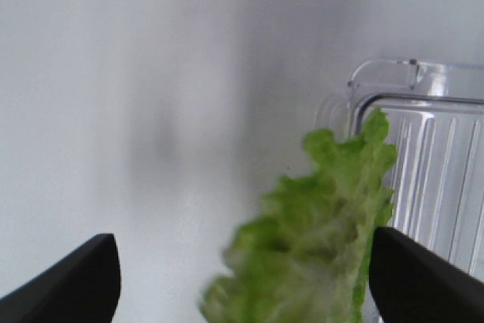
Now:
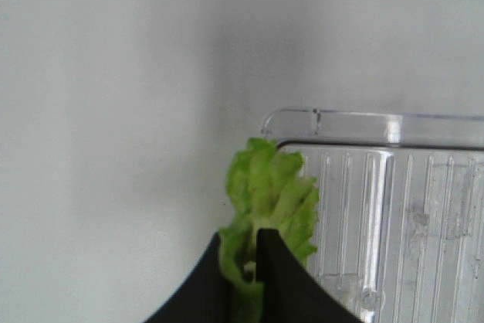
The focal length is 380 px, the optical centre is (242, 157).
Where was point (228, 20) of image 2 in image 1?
out of view
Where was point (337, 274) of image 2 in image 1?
hidden
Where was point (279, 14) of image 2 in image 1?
out of view
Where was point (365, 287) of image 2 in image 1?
hidden
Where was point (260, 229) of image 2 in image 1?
on the gripper
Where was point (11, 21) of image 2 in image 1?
out of view
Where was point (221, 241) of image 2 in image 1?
on the gripper
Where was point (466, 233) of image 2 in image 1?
out of view
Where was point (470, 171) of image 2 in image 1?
out of view
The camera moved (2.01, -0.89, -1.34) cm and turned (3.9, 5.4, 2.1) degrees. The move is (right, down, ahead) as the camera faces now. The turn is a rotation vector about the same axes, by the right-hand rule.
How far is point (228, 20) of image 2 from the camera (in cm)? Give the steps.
Same point in image 1: out of view, so can't triangulate
Depth by eye ≈ 17.8 cm
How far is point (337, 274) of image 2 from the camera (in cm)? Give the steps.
Same point in image 1: hidden, so can't triangulate
Depth by eye ≈ 20.0 cm
